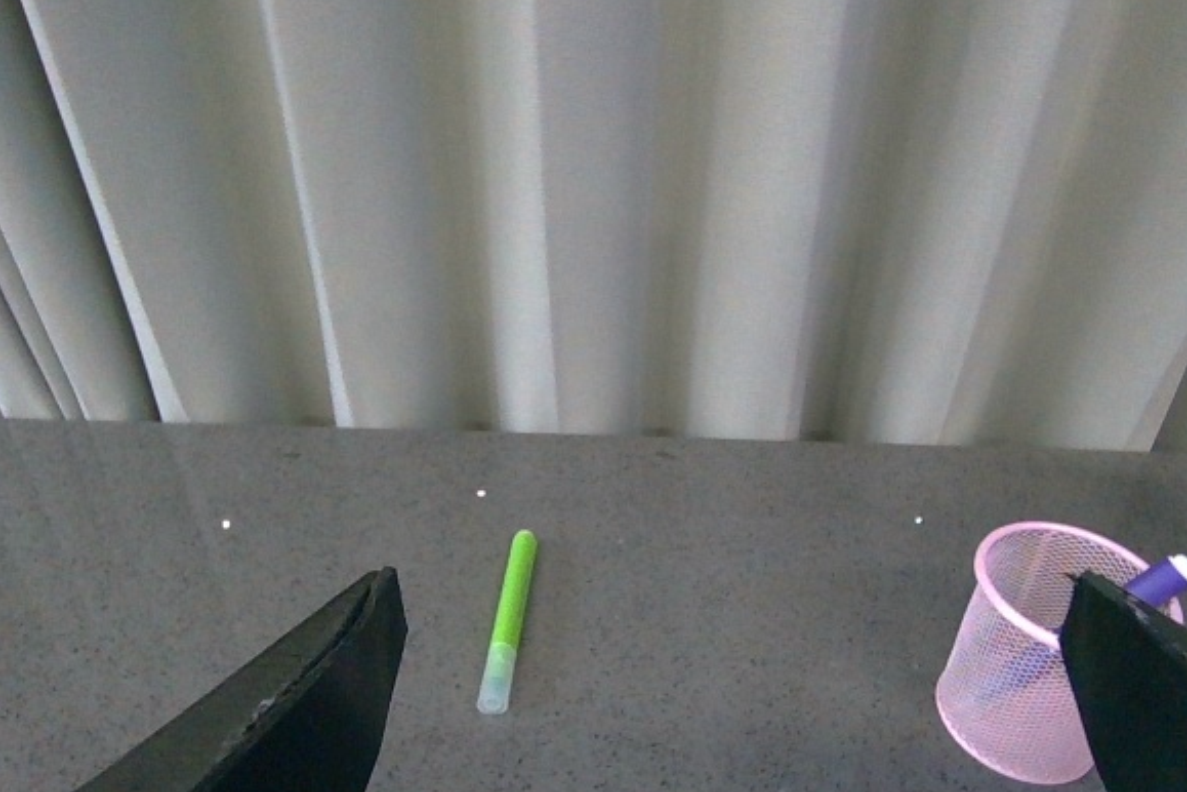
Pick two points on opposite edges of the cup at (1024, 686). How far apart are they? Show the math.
Real size ~ 12.7 cm
Endpoints: (1001, 774), (1068, 527)
Size in pixels = sqrt((1068 - 1001)**2 + (774 - 527)**2) = 256 px
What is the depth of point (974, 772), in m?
0.40
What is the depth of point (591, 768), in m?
0.39
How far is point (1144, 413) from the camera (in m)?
0.64
